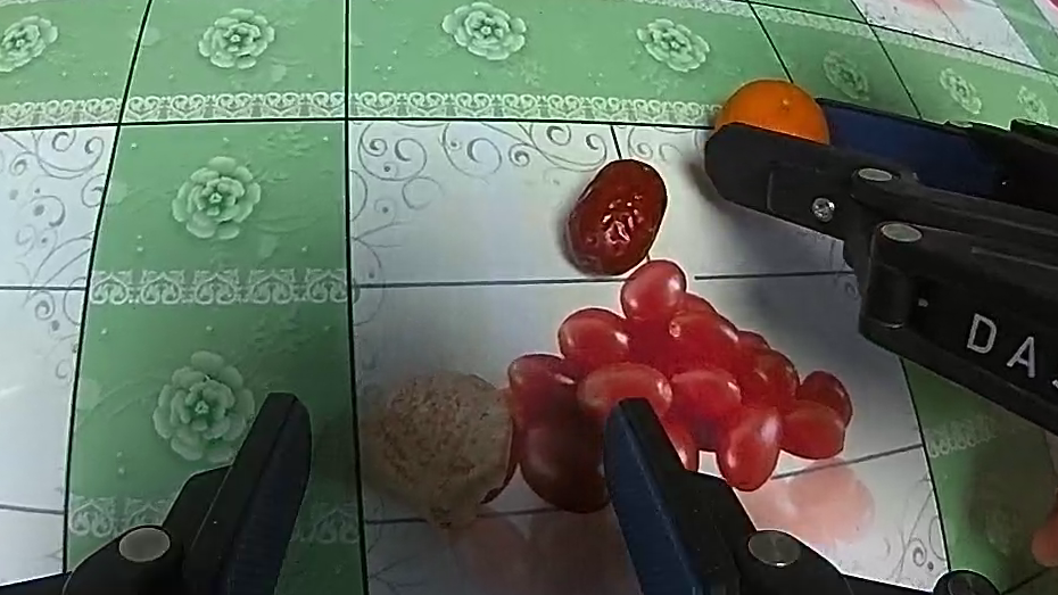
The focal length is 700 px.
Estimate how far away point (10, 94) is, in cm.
16.0
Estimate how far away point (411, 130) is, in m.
0.169
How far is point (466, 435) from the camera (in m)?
0.113
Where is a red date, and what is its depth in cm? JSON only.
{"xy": [618, 215], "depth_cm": 14.5}
